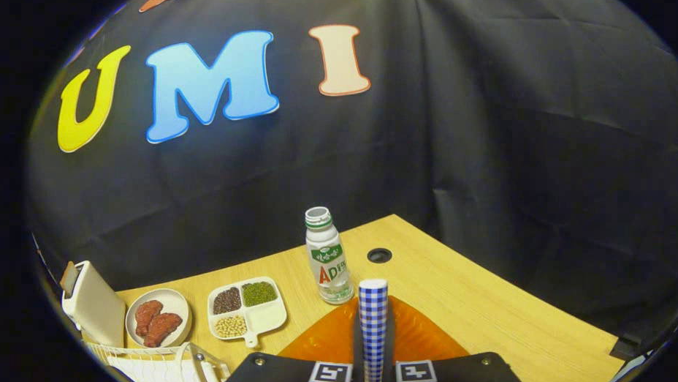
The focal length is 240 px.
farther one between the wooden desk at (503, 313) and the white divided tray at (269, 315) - the white divided tray
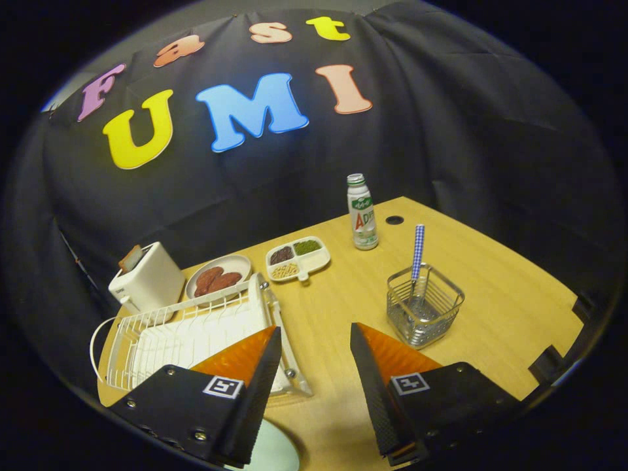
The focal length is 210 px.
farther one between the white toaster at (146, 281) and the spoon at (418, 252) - the white toaster
